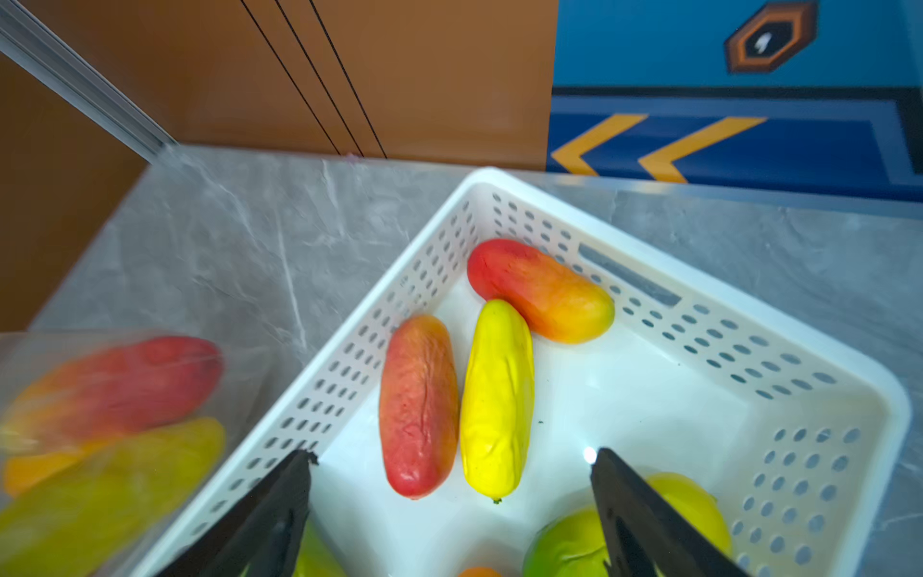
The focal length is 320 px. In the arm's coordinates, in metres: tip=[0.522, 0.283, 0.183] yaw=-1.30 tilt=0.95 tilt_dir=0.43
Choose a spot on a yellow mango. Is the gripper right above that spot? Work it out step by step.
Yellow mango: pixel (498, 401)
Spot straight below the gripper: (492, 461)
Offset right in the picture ≈ 0.005 m
Offset up in the picture ≈ 0.033 m
Picture right, in the arm's axes = (cos(yaw), sin(yaw)) = (cos(-1.30), sin(-1.30)) = (0.267, -0.964)
Picture up, in the arm's axes = (-sin(yaw), cos(yaw)) = (0.964, 0.267)
Move = offset right × picture right + offset up × picture up = 0.005 × (0.267, -0.964) + 0.033 × (0.964, 0.267) = (0.033, 0.004) m
Target = tip + move = (0.522, 0.283) + (0.033, 0.004) = (0.555, 0.287) m
Distance to move = √(0.033² + 0.004²) = 0.033 m
Lined up (within 0.02 m)? 0.033 ≥ 0.02, so no
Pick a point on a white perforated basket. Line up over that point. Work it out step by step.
White perforated basket: pixel (716, 391)
Spot straight below the gripper: (492, 461)
Offset right in the picture ≈ 0.155 m
Offset up in the picture ≈ 0.043 m
Picture right, in the arm's axes = (cos(yaw), sin(yaw)) = (cos(-1.30), sin(-1.30)) = (0.267, -0.964)
Picture up, in the arm's axes = (-sin(yaw), cos(yaw)) = (0.964, 0.267)
Move = offset right × picture right + offset up × picture up = 0.155 × (0.267, -0.964) + 0.043 × (0.964, 0.267) = (0.083, -0.138) m
Target = tip + move = (0.522, 0.283) + (0.083, -0.138) = (0.605, 0.145) m
Distance to move = √(0.083² + (-0.138)²) = 0.161 m
Lined up before the move (within 0.02 m)? 0.161 ≥ 0.02, so no
